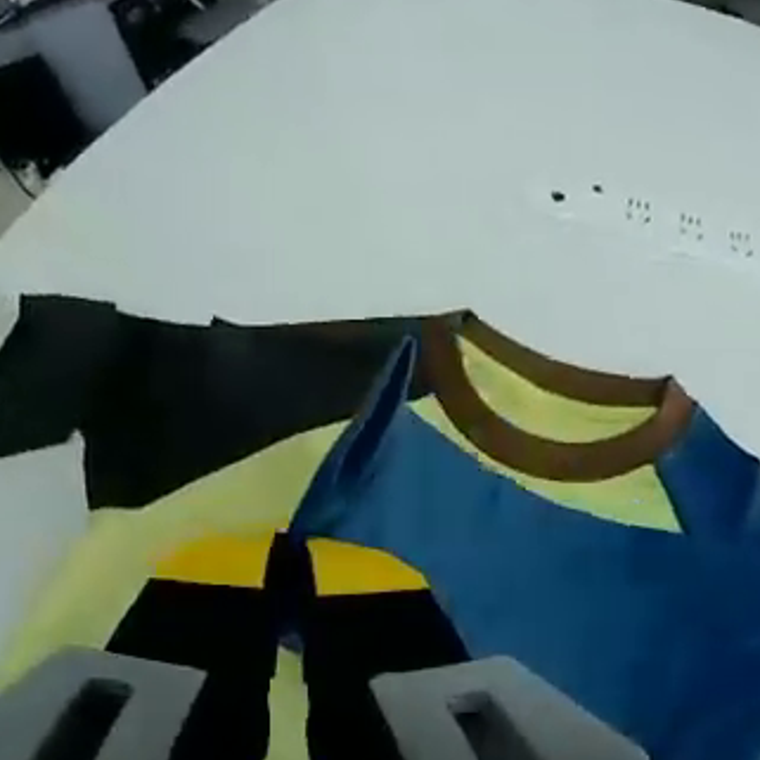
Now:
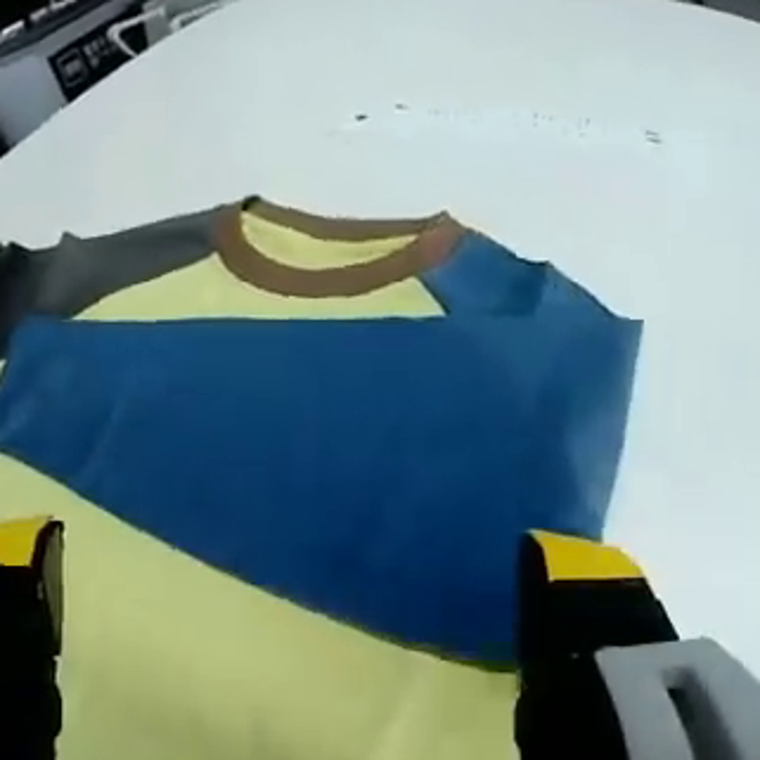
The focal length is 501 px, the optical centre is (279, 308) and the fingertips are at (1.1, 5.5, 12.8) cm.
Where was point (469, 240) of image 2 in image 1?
[695, 417]
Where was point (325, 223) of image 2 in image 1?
[544, 366]
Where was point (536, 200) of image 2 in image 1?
[724, 350]
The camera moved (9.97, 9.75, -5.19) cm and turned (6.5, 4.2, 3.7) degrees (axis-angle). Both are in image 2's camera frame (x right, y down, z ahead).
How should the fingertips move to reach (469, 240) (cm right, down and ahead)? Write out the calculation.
In image 1: (695, 417)
Lens distortion: too large to triangulate
Estimated depth ~ 24.4 cm
Right of the camera ~ 9.8 cm
Down from the camera ~ -3.5 cm
Offset = (right, down, depth) - fingertips = (9.8, -3.5, 24.4) - (1.1, 5.5, 12.8) = (8.7, -9.0, 11.6) cm
Between the fingers? no
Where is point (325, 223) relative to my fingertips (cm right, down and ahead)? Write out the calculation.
In image 1: (544, 366)
Lens distortion: too large to triangulate
Estimated depth ~ 28.3 cm
Right of the camera = (x - centre x) * depth / focal length = (325 - 279) * 28.3 / 501 = 2.6 cm
Down from the camera = (y - centre y) * depth / focal length = (223 - 308) * 28.3 / 501 = -4.8 cm
Offset = (right, down, depth) - fingertips = (2.6, -4.8, 28.3) - (1.1, 5.5, 12.8) = (1.5, -10.3, 15.5) cm
Between the fingers? no
